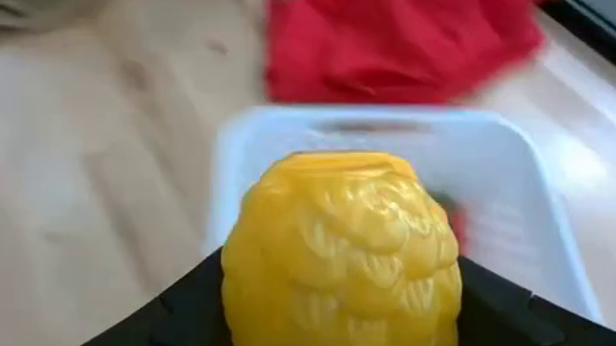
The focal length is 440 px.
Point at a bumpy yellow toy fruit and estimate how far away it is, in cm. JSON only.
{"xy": [343, 282], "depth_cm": 6.9}
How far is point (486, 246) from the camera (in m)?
0.23
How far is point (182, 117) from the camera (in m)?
0.31
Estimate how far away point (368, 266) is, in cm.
6.9
